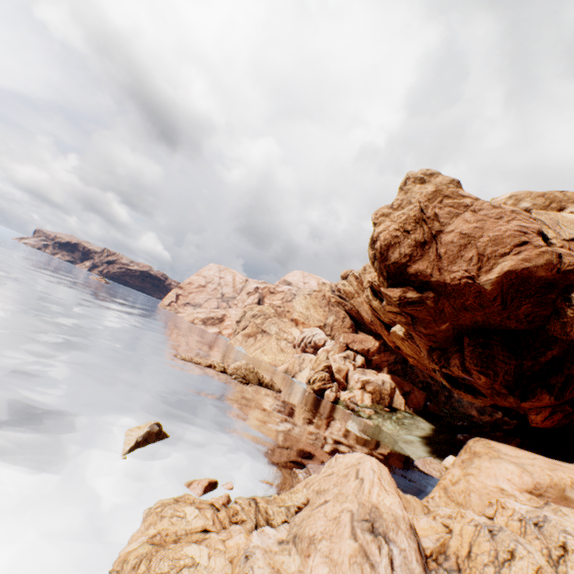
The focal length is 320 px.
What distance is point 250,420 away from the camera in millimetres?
29305

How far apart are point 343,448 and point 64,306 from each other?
43.9 m

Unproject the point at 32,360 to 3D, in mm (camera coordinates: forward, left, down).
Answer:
(22728, 18170, 5336)

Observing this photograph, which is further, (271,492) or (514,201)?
(514,201)

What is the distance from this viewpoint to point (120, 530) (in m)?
11.0

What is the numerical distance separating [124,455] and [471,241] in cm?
3565

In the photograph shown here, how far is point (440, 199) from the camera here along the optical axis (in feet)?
124

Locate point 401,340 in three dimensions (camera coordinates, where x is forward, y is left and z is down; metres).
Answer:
(60.62, -22.02, 10.46)

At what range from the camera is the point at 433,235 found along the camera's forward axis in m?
37.0

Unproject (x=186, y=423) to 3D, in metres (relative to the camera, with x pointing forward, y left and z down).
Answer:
(22.69, 7.25, 9.92)

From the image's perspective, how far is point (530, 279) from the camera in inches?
1229

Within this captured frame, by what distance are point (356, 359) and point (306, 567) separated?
67807mm

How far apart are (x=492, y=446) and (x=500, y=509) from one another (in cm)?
231

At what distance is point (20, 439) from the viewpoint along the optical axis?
13.7 meters

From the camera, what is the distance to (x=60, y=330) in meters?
33.6

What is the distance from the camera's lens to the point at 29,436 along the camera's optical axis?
1419 centimetres

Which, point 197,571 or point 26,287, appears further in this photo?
point 26,287

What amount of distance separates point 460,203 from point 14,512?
43133 millimetres

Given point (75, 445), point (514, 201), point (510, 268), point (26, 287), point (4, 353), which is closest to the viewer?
point (75, 445)

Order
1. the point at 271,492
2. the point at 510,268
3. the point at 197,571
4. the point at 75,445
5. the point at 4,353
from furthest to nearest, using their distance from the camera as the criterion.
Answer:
the point at 510,268, the point at 4,353, the point at 271,492, the point at 75,445, the point at 197,571

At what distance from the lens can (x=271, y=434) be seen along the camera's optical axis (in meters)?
27.8

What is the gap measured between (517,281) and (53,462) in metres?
38.0
